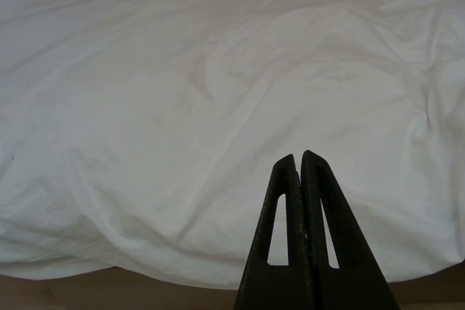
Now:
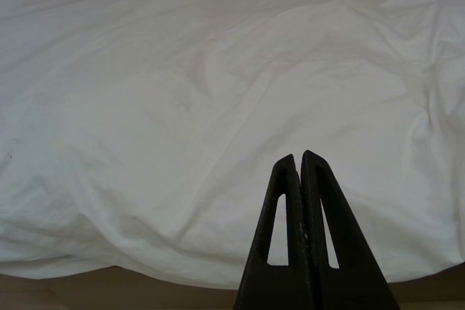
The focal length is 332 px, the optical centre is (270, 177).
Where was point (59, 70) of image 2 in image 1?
[60, 72]
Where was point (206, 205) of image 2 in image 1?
[206, 205]
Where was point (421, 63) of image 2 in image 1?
[420, 64]
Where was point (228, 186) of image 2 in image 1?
[229, 187]
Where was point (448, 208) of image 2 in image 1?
[447, 208]
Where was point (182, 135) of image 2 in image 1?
[182, 136]
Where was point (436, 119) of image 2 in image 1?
[435, 120]
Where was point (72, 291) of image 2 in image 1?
[72, 292]
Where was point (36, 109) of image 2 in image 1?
[37, 110]
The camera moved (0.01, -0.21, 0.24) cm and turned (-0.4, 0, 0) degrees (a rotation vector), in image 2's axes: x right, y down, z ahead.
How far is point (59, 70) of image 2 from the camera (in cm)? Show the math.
Same point in image 1: (60, 72)
Lens distortion: small
Corrected for the turn = (60, 72) rotated by (0.4, 0, 0) degrees = (60, 69)
Disparity in x = 60 - 59 = 1 px, too small to triangulate
Estimated depth ~ 53.8 cm
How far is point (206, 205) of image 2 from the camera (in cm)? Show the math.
Same point in image 1: (206, 205)
Lens distortion: small
Corrected for the turn = (206, 205) rotated by (0.4, 0, 0) degrees = (206, 203)
Disparity in y = 203 - 205 = -2 px, too small to triangulate
Estimated depth ~ 37.8 cm
